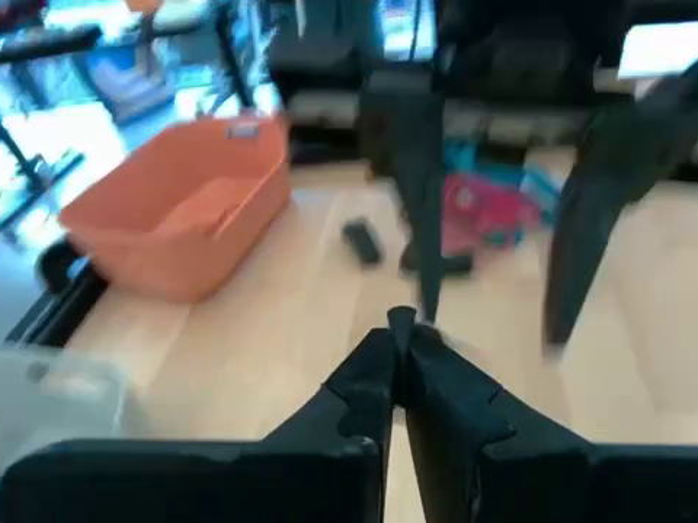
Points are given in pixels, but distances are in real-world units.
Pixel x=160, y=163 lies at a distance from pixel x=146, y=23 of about 1523 millimetres.
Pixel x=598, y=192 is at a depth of 141 millimetres.
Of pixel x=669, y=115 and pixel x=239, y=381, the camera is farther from pixel x=239, y=381.
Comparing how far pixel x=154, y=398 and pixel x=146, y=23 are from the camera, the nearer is pixel x=154, y=398.
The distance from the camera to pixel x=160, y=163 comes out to 485 millimetres.
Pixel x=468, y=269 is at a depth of 361 millimetres.
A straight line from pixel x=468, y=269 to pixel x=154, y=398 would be 246 millimetres long.
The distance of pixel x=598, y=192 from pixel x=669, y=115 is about 31 millimetres.
